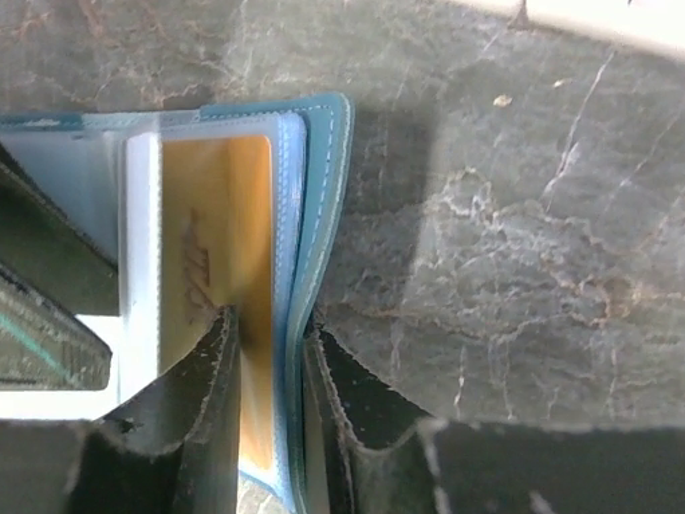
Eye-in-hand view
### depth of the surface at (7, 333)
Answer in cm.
Somewhere near 12.5 cm.

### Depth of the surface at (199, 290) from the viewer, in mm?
Depth: 151 mm.

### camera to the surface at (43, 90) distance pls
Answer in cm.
Approximately 18.0 cm.

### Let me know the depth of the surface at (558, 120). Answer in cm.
The camera is 13.2 cm from the surface at (558, 120).

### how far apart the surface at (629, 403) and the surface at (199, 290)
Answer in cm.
Somewhere around 10.5 cm.

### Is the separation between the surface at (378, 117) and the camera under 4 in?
No

